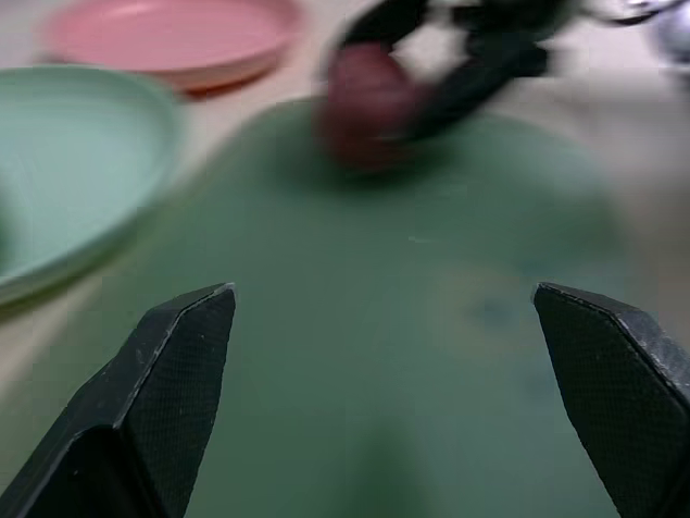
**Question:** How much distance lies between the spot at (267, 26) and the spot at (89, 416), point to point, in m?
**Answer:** approx. 0.383 metres

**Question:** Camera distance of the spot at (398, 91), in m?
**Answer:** approx. 0.189 metres

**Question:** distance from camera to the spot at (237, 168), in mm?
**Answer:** approx. 232 millimetres

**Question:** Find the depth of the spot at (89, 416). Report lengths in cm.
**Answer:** approx. 5.6 centimetres

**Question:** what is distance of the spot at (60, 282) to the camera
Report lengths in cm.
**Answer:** approx. 17.8 centimetres

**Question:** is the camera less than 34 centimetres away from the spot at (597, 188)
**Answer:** yep

